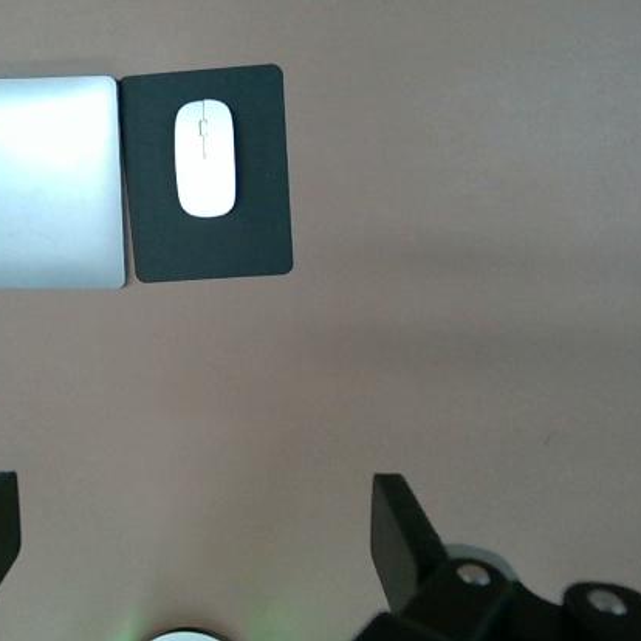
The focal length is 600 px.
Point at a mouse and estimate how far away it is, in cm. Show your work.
Pixel: (205, 158)
Edge pixels: (202, 99), (207, 217)
Size in the image = sqrt((207 - 202)^2 + (217 - 99)^2) = 118 px
Actual size ≈ 11.5 cm
Distance from the camera = focal length * actual size / size in the image = 600 * 11.5 / 118 = 58.5 cm
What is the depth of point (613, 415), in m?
0.632
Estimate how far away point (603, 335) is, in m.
0.617
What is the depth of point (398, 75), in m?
0.581
